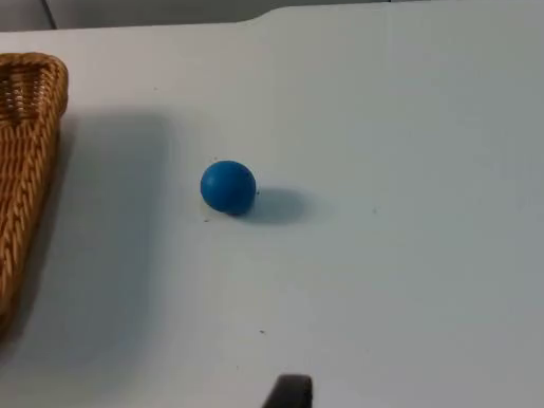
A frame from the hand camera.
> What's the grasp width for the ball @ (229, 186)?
Approximately 4.1 centimeters.
